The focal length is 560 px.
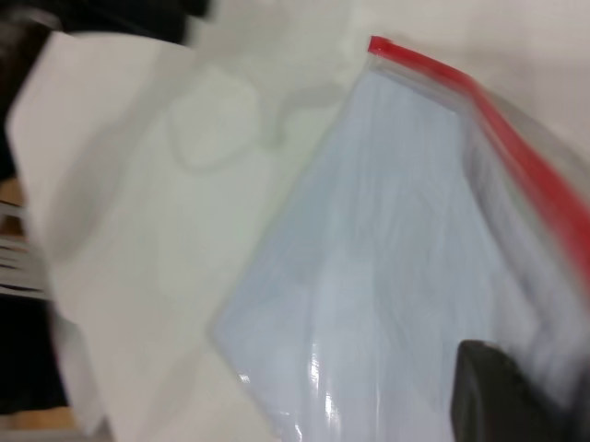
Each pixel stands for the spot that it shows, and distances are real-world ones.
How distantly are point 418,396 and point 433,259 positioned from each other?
2.70 inches

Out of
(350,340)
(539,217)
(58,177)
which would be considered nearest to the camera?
(539,217)

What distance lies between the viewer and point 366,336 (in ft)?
1.006

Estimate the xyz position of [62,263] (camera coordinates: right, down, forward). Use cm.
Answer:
(-23.6, 4.0, 58.5)

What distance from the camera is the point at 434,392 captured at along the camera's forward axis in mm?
272

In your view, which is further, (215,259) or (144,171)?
(144,171)

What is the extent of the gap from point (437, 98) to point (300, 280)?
0.440 feet

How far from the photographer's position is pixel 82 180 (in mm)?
592

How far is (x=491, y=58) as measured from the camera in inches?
11.49

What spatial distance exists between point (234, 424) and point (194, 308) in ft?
0.303

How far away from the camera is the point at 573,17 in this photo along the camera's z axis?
0.267m

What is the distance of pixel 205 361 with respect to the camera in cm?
40.0

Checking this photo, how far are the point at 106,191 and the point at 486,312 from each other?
404 mm

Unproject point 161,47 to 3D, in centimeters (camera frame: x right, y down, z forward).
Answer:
(-12.1, -16.9, 53.4)

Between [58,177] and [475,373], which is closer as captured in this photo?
[475,373]

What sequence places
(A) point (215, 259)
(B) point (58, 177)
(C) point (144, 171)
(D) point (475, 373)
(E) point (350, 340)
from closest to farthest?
(D) point (475, 373) → (E) point (350, 340) → (A) point (215, 259) → (C) point (144, 171) → (B) point (58, 177)

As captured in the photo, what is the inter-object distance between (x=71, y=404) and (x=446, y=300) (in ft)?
3.322

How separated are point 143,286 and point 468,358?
39.5 centimetres

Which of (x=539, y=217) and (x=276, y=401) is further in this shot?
(x=276, y=401)

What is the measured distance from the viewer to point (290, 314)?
35.0 centimetres

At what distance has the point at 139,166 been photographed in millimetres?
520

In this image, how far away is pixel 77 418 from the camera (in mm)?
1075

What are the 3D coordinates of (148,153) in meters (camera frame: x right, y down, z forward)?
(-0.129, -0.066, 0.513)
